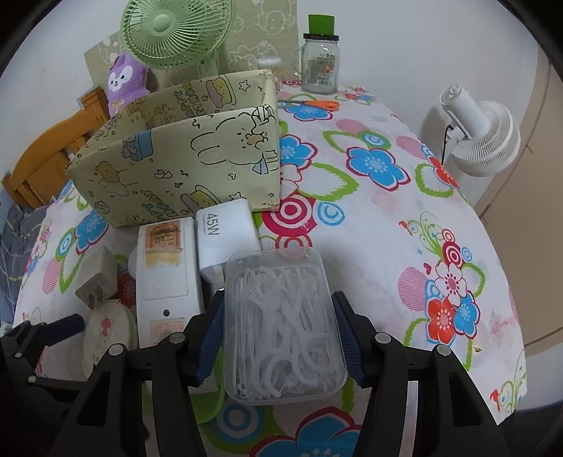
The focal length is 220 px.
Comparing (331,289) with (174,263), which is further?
(331,289)

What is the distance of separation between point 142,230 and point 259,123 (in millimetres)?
111

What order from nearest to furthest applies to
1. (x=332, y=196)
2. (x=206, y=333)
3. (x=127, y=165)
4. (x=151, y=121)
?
(x=206, y=333) → (x=127, y=165) → (x=332, y=196) → (x=151, y=121)

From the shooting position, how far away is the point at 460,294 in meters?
0.136

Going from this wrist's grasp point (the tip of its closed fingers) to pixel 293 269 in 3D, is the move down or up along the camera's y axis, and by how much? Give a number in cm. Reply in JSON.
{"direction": "up", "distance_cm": 2.0}

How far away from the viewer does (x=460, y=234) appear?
170 millimetres

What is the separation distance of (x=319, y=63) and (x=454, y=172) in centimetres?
83.1

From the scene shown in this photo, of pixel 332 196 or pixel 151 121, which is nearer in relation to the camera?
pixel 332 196

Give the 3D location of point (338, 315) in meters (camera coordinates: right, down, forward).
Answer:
(0.028, 0.036, 0.097)

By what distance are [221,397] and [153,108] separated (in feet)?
1.058

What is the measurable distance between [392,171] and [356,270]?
144 mm

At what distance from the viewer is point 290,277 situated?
120 millimetres

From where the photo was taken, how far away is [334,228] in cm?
18.1

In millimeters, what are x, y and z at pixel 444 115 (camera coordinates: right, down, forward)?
(581, -441, 502)

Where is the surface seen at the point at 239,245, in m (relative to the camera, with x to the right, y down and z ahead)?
(-0.027, 0.004, 0.147)

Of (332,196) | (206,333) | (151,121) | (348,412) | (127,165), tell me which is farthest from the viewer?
(151,121)

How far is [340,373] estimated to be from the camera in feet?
0.283

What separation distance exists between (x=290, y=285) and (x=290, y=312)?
0.016 metres

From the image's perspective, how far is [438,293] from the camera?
0.457 feet

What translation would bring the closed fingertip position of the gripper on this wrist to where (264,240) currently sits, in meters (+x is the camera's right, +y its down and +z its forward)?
(-0.014, -0.037, 0.049)

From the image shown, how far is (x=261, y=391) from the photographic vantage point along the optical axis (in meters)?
0.081

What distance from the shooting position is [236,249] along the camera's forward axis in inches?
5.72

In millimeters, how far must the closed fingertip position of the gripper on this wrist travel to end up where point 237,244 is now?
49

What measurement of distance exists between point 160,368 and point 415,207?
0.781 feet

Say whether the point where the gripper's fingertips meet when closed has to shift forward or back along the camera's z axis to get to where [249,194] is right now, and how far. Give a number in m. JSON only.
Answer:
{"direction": "forward", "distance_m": 0.040}

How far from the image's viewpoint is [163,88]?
416 millimetres

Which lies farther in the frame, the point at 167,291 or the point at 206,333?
the point at 167,291
